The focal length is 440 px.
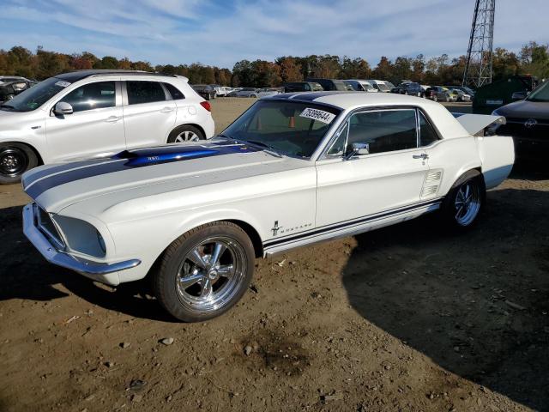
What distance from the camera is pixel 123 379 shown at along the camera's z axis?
8.81 feet

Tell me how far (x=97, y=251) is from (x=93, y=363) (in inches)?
28.1

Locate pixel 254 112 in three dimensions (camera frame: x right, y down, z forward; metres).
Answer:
(-0.21, -0.98, 4.64)

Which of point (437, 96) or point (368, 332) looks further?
point (437, 96)

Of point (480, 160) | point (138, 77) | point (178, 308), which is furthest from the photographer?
point (138, 77)

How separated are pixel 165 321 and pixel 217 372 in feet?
2.35

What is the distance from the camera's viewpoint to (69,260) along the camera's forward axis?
290 cm

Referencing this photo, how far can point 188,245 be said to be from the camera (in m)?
3.01

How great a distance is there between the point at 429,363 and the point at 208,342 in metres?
1.49

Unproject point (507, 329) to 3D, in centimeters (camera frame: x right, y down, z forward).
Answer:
(174, 92, 329)

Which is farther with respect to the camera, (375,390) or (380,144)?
(380,144)

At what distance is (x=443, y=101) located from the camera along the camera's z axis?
38375 mm

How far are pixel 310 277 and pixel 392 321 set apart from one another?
0.91 meters

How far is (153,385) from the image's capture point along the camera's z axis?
8.67ft

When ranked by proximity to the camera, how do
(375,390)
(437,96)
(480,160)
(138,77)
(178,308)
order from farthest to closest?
(437,96) → (138,77) → (480,160) → (178,308) → (375,390)

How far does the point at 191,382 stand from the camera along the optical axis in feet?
8.80

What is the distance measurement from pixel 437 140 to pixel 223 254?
8.72 ft

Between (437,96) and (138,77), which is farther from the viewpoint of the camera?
(437,96)

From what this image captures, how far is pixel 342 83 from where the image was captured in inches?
1224

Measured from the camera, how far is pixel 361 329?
327 centimetres

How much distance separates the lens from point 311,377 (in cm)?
275

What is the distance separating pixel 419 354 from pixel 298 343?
2.72ft

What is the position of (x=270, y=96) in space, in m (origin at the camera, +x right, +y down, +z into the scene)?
(-0.04, -1.18, 4.76)
